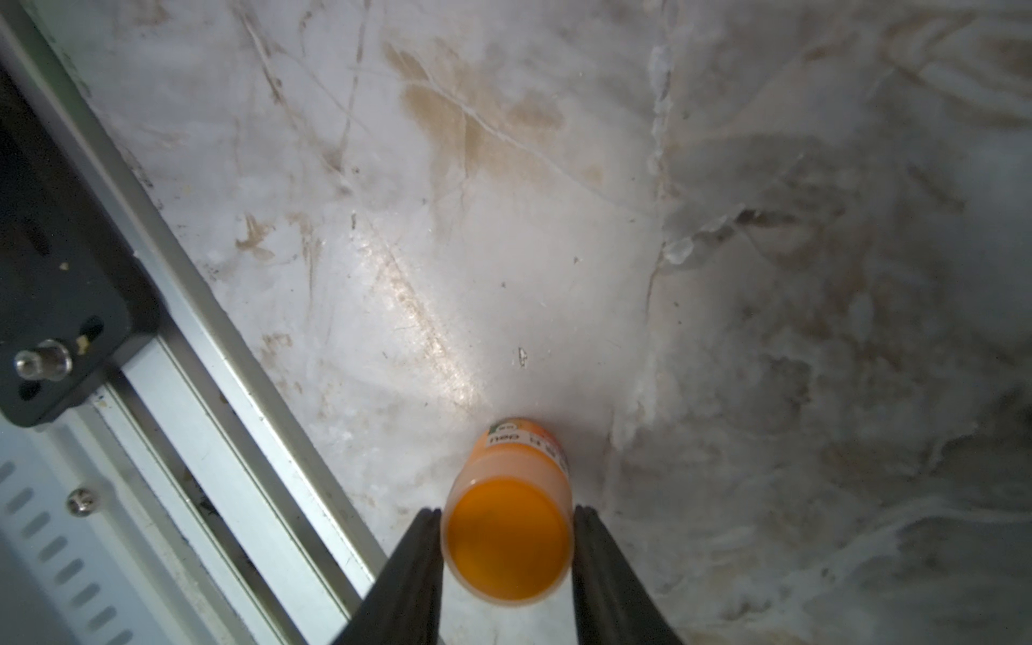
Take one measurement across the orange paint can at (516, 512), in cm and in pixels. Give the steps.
Real span ≈ 3.0 cm
Edges: (443, 512), (572, 512)
Apparent span = 572 − 443 = 129 px
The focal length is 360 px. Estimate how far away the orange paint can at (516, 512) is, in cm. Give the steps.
Distance = focal length × real span / apparent span = 360 × 3.0 / 129 = 8.4 cm
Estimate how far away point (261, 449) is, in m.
0.132
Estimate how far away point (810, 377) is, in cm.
10.8
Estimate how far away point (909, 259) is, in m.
0.102
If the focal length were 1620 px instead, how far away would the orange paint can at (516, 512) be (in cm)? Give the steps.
Distance = focal length × real span / apparent span = 1620 × 3.0 / 129 = 37.7 cm
